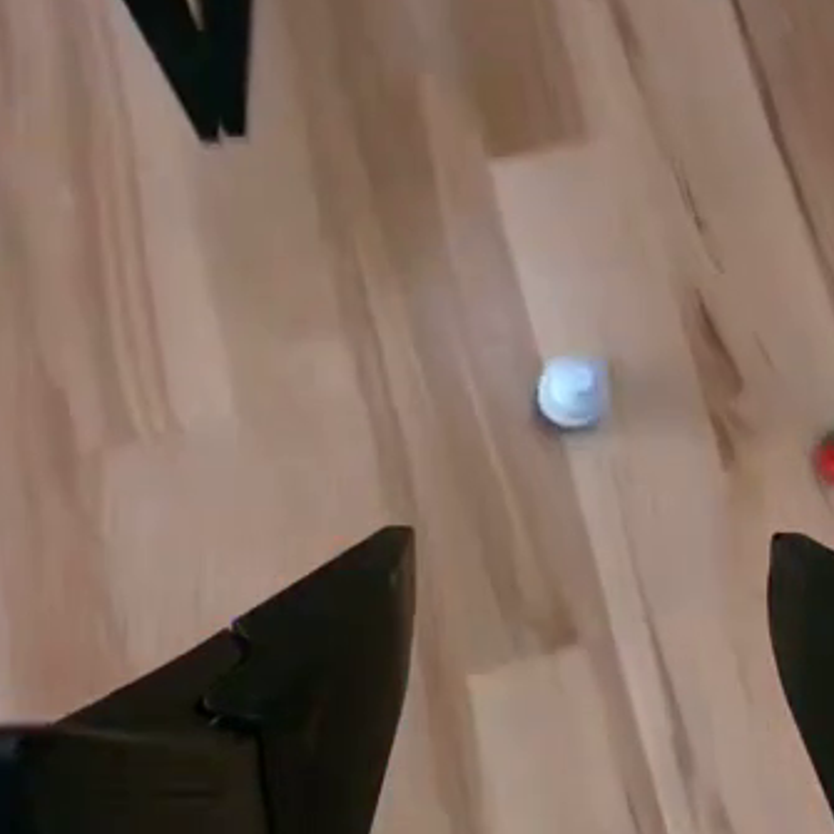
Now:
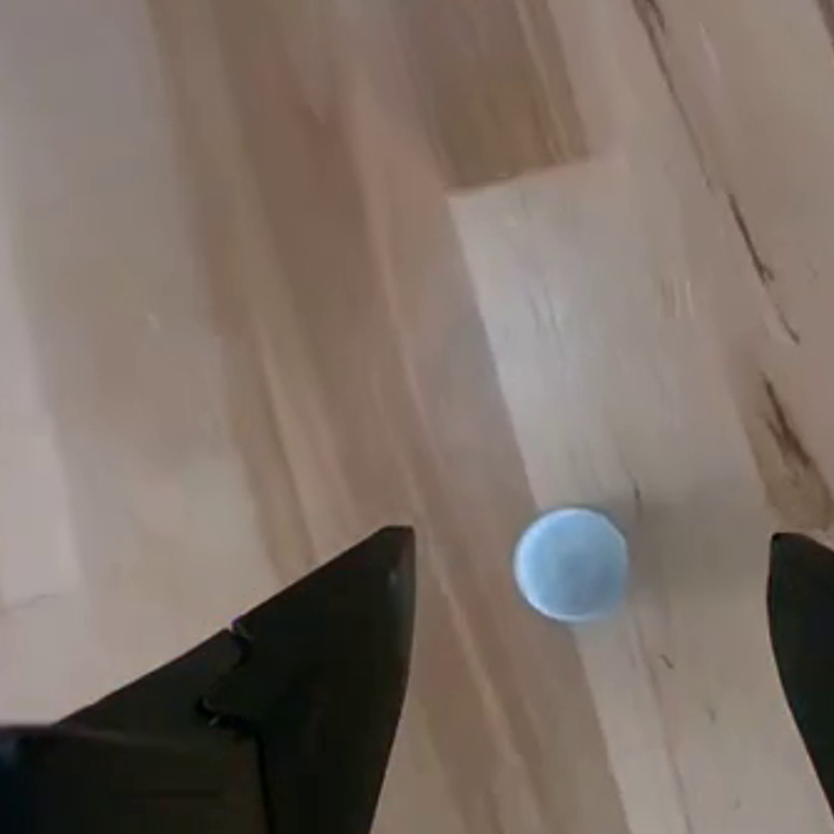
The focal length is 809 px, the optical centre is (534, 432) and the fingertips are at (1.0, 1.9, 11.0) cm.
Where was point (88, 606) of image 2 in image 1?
[239, 434]
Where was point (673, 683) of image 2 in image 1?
[629, 485]
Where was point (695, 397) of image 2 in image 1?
[651, 303]
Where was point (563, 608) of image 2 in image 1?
[564, 418]
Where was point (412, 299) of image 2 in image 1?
[463, 235]
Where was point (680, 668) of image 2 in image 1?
[635, 477]
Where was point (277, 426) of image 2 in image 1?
[370, 315]
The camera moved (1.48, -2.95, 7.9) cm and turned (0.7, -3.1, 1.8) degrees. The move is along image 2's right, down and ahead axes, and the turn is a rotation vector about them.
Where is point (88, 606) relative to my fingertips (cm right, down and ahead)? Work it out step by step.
Match in image 1: (239, 434)
Lens distortion: small
Without the rotation = (239, 434) rotated by (-0.7, 3.1, -1.8) degrees = (288, 452)
Disparity in x = 288 − 88 = 200 px
Pixels from centre = 288 − 534 = -246 px
Depth = (focal length × move right − pixels from centre × move ahead) / disparity = (809 × 1.48 − (-246) × 7.9) / 200 = (1197.32 − (-1943.4)) / 200 = 3140.72 / 200 = 15.7 cm
Right of the camera = (x − centre x) × depth / focal length = (88 − 534) × 15.7 / 809 = -8.7 cm
Down from the camera = (y − centre y) × depth / focal length = (606 − 432) × 15.7 / 809 = 3.4 cm
Offset = (right, down, depth) − fingertips = (-8.7, 3.4, 15.7) − (1.0, 1.9, 11.0) = (-9.7, 1.5, 4.7) cm
Would closing now pinch that exact spot? no
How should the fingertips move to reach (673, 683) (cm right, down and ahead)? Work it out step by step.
Match in image 1: (629, 485)
Lens distortion: small
Without the rotation = (629, 485) rotated by (-0.7, 3.1, -1.8) degrees = (676, 492)
Disparity in y = 492 − 683 = -191 px
Pixels from centre = 492 − 432 = 60 px
Depth = (focal length × move down − pixels from centre × move ahead) / disparity = (809 × (-2.95) − 60 × 7.9) / (-191) = (-2386.55 − 474) / (-191) = -2860.55 / (-191) = 15.0 cm
Right of the camera = (x − centre x) × depth / focal length = (673 − 534) × 15.0 / 809 = 2.6 cm
Down from the camera = (y − centre y) × depth / focal length = (683 − 432) × 15.0 / 809 = 4.7 cm
Offset = (right, down, depth) − fingertips = (2.6, 4.7, 15.0) − (1.0, 1.9, 11.0) = (1.6, 2.8, 4.0) cm
Would closing now pinch that exact spot? no
